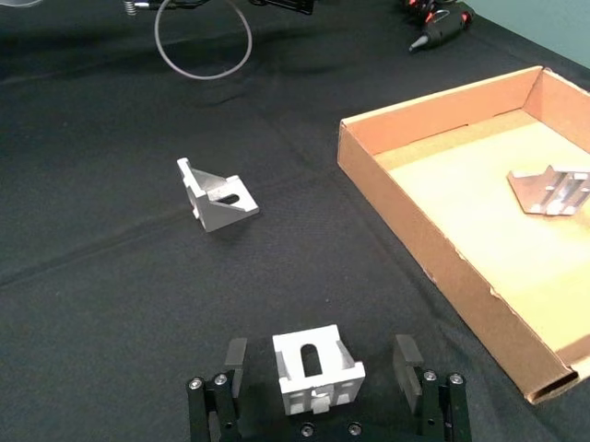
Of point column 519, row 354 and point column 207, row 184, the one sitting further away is point column 207, row 184.
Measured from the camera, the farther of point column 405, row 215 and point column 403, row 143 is point column 403, row 143.
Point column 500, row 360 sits 18.5 centimetres from the camera.
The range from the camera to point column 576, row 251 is 23.6 centimetres.
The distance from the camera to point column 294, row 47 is 42.5 centimetres.
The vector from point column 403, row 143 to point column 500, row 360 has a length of 18.2 centimetres.
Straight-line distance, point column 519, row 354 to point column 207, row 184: 20.8 centimetres.
